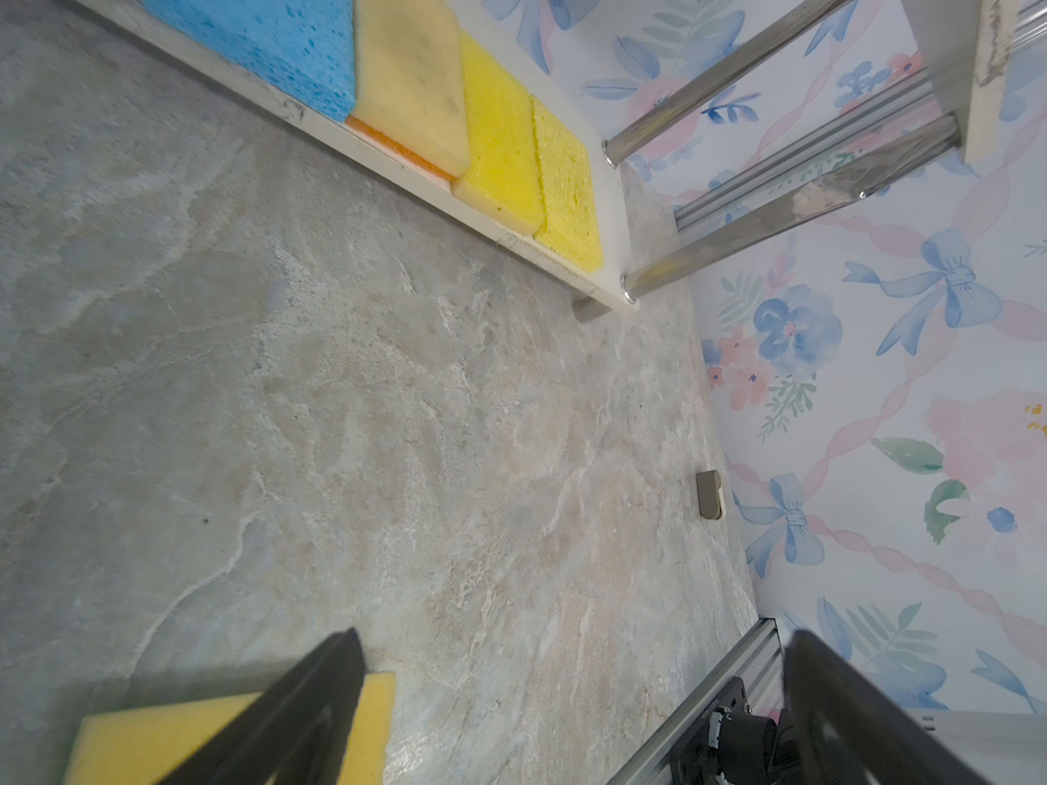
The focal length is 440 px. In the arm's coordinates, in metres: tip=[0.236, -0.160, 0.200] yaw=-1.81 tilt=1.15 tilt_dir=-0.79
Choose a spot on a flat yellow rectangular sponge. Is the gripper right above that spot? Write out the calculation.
Flat yellow rectangular sponge: pixel (131, 741)
Going straight down, the gripper lands at: (254, 639)
Offset right in the image ≈ -0.037 m
Offset up in the image ≈ -0.029 m
Image right, in the arm's axes = (cos(yaw), sin(yaw)) = (cos(-1.81), sin(-1.81)) = (-0.237, -0.972)
Image up, in the arm's axes = (-sin(yaw), cos(yaw)) = (0.972, -0.237)
Move = offset right × image right + offset up × image up = -0.037 × (-0.237, -0.972) + (-0.029) × (0.972, -0.237) = (-0.019, 0.043) m
Goal = tip + move = (0.236, -0.160) + (-0.019, 0.043) = (0.217, -0.117) m
Distance to move = √((-0.019)² + 0.043²) = 0.047 m
Lined up (within 0.02 m)? 0.047 ≥ 0.02, so no
